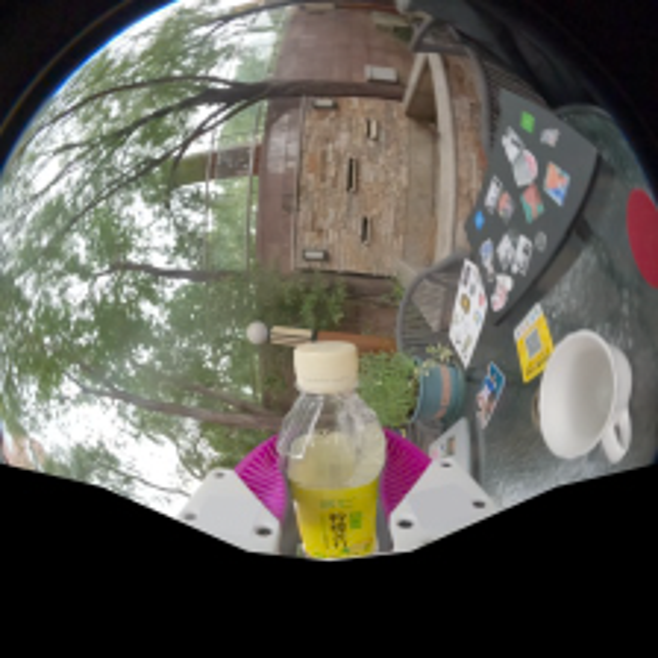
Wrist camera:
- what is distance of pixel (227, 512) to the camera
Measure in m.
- 0.065 m.
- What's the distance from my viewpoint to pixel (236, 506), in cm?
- 6.9 cm.
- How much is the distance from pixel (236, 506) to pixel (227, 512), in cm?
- 0.5 cm.
